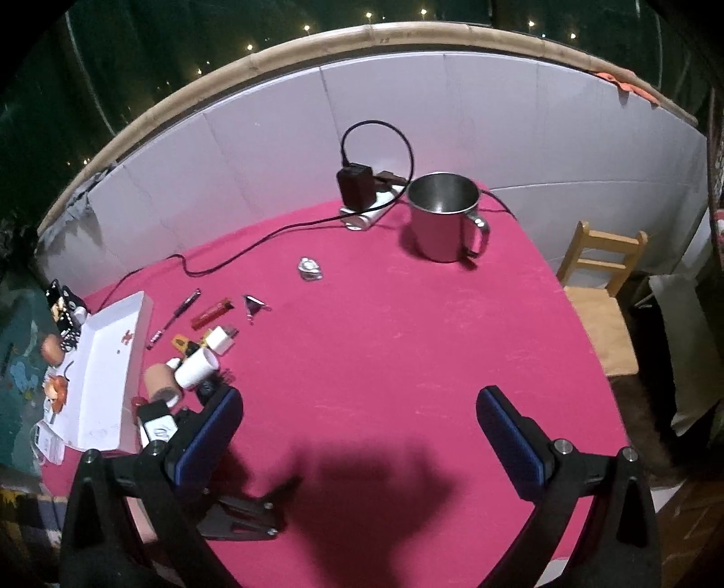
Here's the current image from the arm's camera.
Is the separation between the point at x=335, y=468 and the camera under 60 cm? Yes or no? Yes
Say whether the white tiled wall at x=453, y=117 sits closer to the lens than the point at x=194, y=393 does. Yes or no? No
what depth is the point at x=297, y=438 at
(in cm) Around 27.7 cm.
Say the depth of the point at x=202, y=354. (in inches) It's roughly 12.4 in from the lens.
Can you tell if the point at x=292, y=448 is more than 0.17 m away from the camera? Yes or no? Yes
